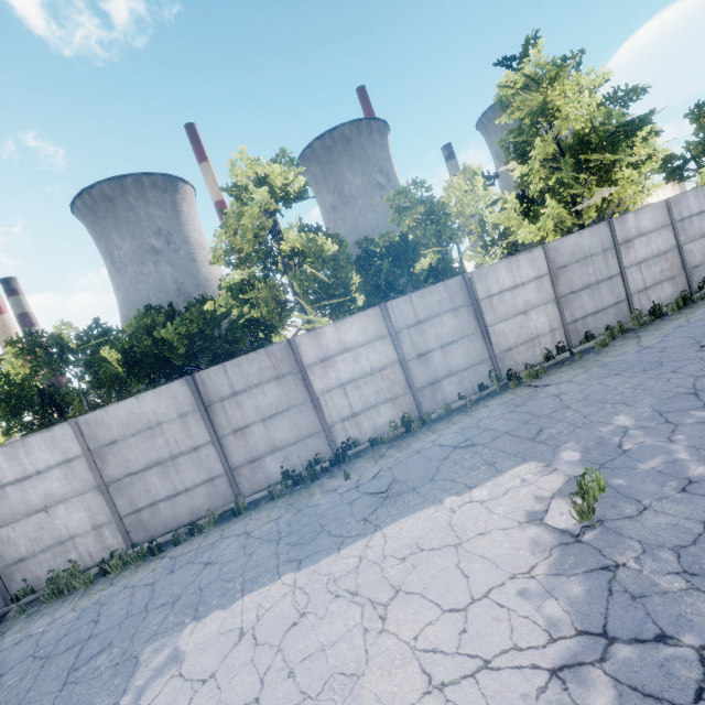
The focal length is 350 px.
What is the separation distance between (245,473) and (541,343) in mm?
10195

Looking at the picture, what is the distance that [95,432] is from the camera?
896 centimetres

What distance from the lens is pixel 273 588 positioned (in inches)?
227

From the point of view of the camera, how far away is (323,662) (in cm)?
418

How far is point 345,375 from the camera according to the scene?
411 inches

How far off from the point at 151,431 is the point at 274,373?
348 centimetres

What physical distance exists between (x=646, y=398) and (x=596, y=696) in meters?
6.26

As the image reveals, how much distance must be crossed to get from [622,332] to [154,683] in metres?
14.7

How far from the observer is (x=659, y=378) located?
795cm

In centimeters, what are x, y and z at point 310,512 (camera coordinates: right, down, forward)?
(-93, 353, 777)

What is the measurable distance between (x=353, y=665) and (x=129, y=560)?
22.5 feet

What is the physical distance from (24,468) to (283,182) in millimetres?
11059

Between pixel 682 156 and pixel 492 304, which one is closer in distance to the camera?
pixel 492 304

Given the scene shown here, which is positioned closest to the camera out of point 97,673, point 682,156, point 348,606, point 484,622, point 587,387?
point 484,622

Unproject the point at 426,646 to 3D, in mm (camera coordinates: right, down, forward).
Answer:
(827, 3265, 3920)

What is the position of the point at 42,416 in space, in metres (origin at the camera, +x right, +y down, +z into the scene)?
(-9.95, 2.07, 11.31)

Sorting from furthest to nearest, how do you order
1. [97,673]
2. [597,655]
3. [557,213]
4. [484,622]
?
1. [557,213]
2. [97,673]
3. [484,622]
4. [597,655]

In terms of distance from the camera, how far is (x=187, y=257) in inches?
2859

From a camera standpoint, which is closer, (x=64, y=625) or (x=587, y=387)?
(x=64, y=625)

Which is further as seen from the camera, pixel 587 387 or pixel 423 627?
pixel 587 387

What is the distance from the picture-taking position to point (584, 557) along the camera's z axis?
4270 mm

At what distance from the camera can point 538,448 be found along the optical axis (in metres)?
6.95

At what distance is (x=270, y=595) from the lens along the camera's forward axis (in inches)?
222
